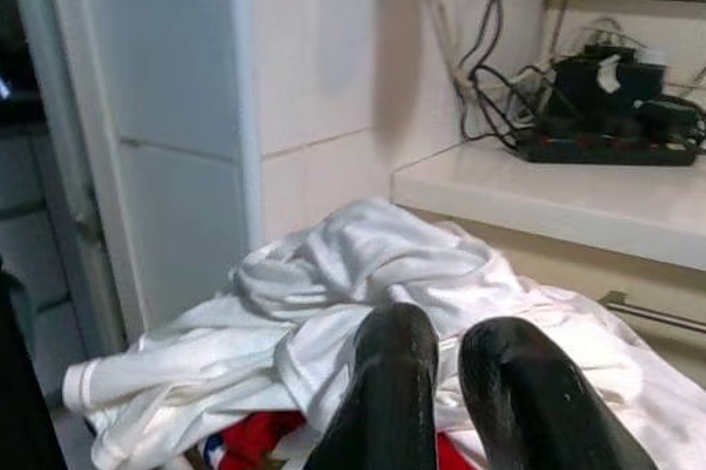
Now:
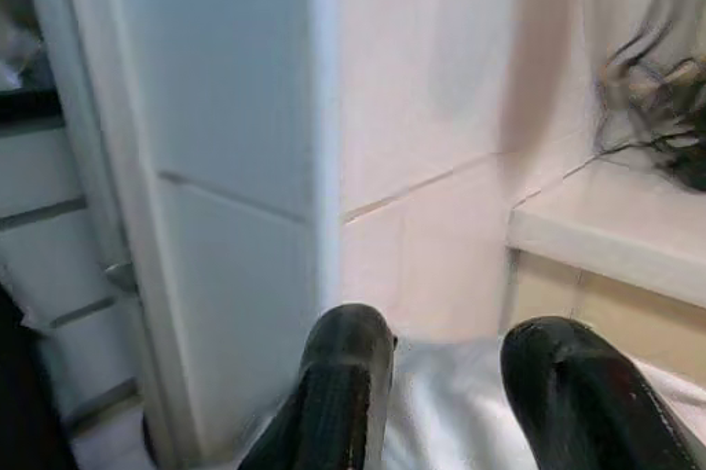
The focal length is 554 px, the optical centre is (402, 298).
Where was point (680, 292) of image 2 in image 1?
[515, 223]
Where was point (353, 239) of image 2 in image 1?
[270, 175]
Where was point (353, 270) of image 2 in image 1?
[271, 199]
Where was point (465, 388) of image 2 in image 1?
[343, 230]
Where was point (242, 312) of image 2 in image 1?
[188, 244]
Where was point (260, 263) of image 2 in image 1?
[202, 200]
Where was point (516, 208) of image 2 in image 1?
[395, 173]
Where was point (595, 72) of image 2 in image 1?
[451, 74]
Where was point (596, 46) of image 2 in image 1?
[448, 53]
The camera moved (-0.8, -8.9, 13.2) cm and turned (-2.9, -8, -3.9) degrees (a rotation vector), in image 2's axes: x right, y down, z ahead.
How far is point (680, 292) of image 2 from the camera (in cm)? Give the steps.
In image 1: (515, 223)
Lens distortion: small
With the camera's turn undone = (515, 223) rotated by (2.9, 8, 3.9) degrees = (606, 202)
Disparity in y = 202 - 292 = -90 px
Pixels from centre = 202 - 298 = -96 px
Depth = (focal length * move down - pixels from centre * move ahead) / disparity = (554 * (-8.9) - (-96) * 13.2) / (-90) = (-4930.6 - (-1267.2)) / (-90) = -3663.4 / (-90) = 40.7 cm
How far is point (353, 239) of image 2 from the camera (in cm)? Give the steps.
In image 1: (270, 175)
Lens distortion: small
With the camera's turn undone = (270, 175) rotated by (2.9, 8, 3.9) degrees = (358, 142)
Disparity in y = 142 - 239 = -97 px
Pixels from centre = 142 - 298 = -156 px
Depth = (focal length * move down - pixels from centre * move ahead) / disparity = (554 * (-8.9) - (-156) * 13.2) / (-97) = (-4930.6 - (-2059.2)) / (-97) = -2871.4 / (-97) = 29.6 cm
